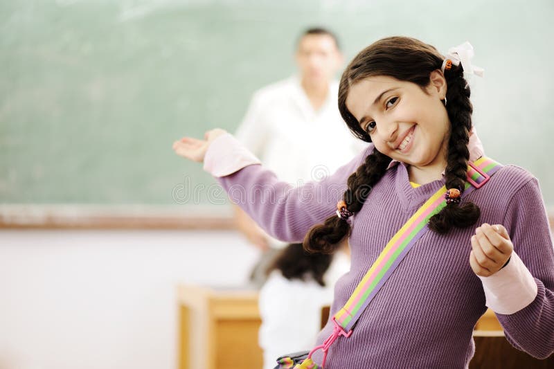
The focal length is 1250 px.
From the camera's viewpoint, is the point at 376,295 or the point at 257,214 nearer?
the point at 376,295

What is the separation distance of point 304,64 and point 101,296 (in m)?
1.63

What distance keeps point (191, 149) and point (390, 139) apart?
0.71m

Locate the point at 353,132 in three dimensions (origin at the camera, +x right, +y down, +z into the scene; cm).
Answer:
(14, -9, 224)

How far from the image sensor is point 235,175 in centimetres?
242

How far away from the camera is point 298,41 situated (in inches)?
222

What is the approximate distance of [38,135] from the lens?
6025 millimetres

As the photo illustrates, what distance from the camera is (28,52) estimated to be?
6.02 meters

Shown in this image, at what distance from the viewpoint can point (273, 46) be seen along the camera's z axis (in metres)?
6.43

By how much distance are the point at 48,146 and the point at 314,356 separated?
13.5 ft

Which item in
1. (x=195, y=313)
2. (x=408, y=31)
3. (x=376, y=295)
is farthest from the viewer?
(x=408, y=31)

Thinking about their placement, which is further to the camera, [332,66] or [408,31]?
[408,31]

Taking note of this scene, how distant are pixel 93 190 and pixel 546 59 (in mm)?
2505

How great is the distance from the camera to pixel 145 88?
6.19m

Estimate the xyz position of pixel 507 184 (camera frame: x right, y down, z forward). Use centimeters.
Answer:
(36, 0, 193)

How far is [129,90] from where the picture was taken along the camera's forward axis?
6165 millimetres

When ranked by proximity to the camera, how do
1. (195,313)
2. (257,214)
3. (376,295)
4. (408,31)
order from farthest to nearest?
(408,31)
(195,313)
(257,214)
(376,295)

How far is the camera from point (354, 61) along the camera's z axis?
2.10 m

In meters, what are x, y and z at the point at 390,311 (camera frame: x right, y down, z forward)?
(0.18, 0.20, 1.96)

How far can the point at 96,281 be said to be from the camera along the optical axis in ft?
20.1

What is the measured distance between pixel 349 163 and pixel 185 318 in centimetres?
357

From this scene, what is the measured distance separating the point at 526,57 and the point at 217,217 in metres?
1.88

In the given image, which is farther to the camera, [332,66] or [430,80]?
[332,66]
